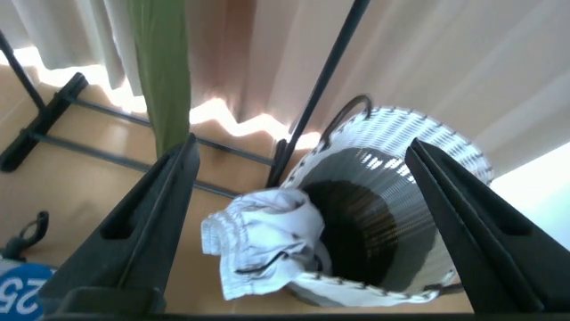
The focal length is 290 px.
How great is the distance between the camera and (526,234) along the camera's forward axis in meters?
0.101

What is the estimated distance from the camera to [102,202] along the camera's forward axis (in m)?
0.769

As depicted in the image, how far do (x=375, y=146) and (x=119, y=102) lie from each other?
776mm

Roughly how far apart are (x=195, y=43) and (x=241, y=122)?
29.7 cm

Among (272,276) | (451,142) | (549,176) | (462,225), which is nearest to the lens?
(462,225)

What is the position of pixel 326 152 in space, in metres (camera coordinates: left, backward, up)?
(-0.085, -0.583, 0.020)

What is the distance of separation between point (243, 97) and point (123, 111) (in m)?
0.372

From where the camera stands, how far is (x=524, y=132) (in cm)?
84.9

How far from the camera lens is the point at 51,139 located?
2.611ft

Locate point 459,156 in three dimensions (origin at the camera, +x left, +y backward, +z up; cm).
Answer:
(-40.8, -67.1, 1.5)

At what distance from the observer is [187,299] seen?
744 millimetres

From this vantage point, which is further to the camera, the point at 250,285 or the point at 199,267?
the point at 199,267

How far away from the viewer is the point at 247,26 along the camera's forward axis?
2.357ft

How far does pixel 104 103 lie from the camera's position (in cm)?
88.1

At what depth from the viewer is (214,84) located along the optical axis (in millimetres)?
909

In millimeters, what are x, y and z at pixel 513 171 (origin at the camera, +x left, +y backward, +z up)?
(-803, -1005, -30)

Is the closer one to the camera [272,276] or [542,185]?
[272,276]

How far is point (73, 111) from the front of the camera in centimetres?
85.0

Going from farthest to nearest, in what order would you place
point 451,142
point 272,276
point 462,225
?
point 451,142, point 272,276, point 462,225

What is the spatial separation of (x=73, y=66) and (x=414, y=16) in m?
0.966

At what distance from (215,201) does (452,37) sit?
0.749 m

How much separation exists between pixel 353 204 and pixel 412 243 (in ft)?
0.726
